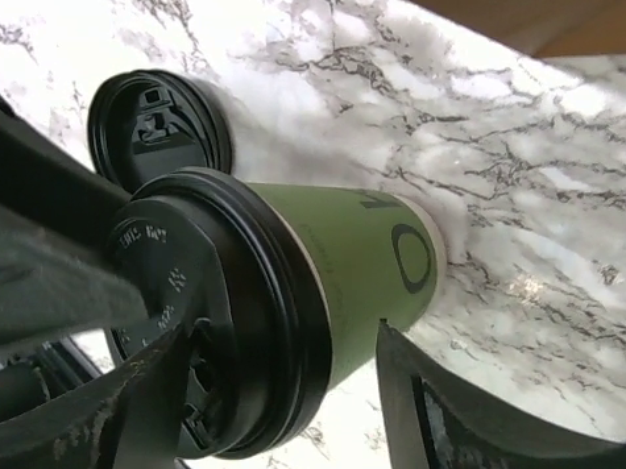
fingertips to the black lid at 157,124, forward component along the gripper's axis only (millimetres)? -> 174 mm
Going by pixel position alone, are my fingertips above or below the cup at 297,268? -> Below
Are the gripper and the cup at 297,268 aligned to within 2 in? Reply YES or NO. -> YES
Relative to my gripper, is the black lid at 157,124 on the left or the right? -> Left
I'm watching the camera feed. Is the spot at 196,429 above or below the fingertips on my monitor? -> Below
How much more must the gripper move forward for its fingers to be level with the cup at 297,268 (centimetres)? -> 1.0 cm
